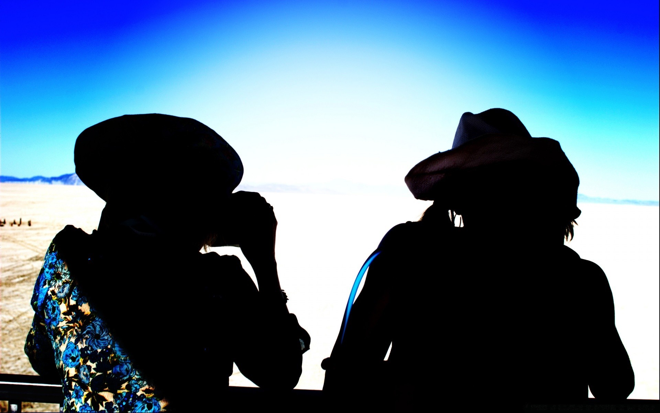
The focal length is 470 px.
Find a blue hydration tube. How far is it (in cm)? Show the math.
Location: (355, 290)
Edges: (339, 343), (374, 251)
Size in the image = √((374 - 339)² + (343 - 251)²) = 98 px
Real size ≈ 21.9 cm
Depth = focal length × real size / size in the image = 470 × 21.9 / 98 = 105.0 cm
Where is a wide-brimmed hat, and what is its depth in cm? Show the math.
Location: (494, 152)
Edges: (413, 166), (568, 158)
Size in the image = √((568 - 413)² + (166 - 158)²) = 155 px
Real size ≈ 35.1 cm
Depth = focal length × real size / size in the image = 470 × 35.1 / 155 = 106.4 cm
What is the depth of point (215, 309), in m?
0.943
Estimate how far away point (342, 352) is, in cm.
105.7
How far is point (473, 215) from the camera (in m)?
1.050
